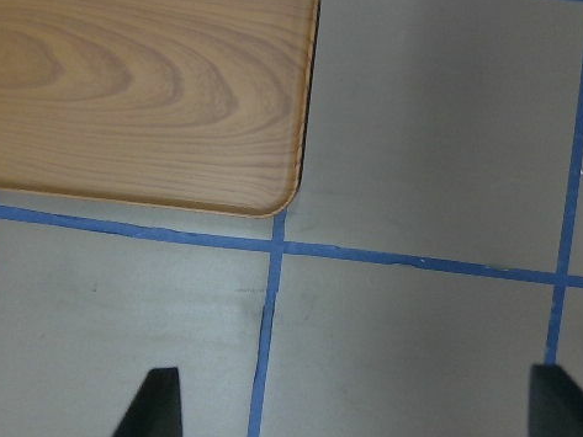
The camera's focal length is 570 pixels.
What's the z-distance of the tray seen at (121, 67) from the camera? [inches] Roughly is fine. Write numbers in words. nineteen inches
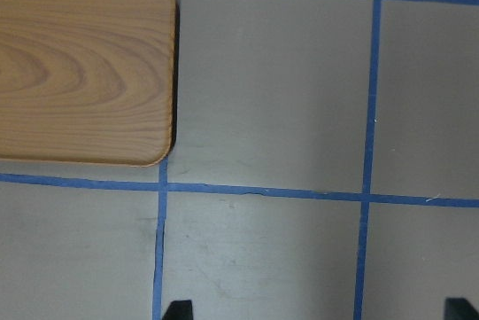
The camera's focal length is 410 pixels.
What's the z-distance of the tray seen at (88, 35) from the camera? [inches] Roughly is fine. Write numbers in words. nineteen inches
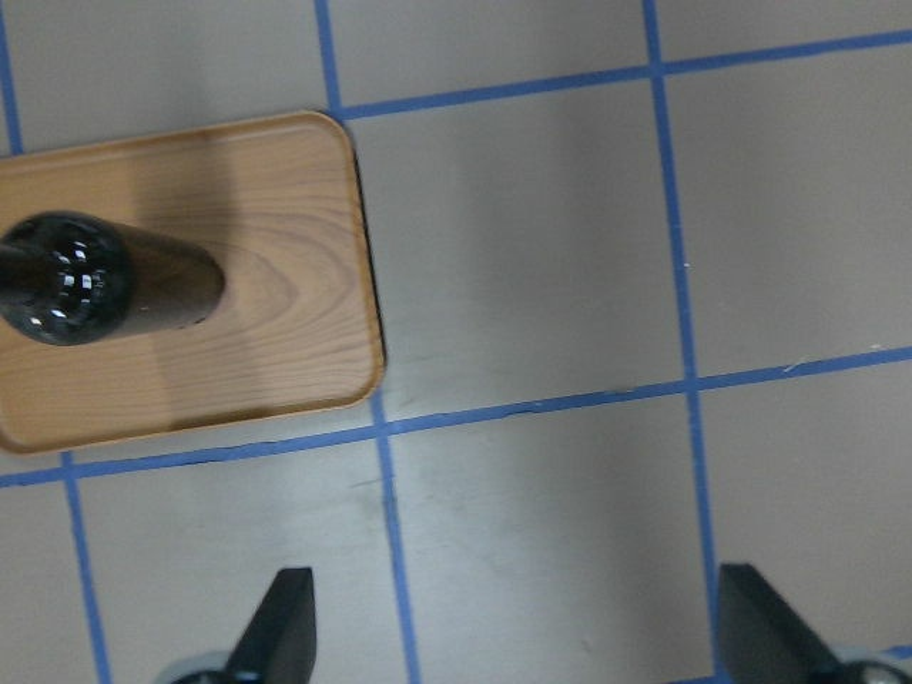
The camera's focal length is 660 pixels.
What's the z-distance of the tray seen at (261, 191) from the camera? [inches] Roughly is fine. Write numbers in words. twenty inches
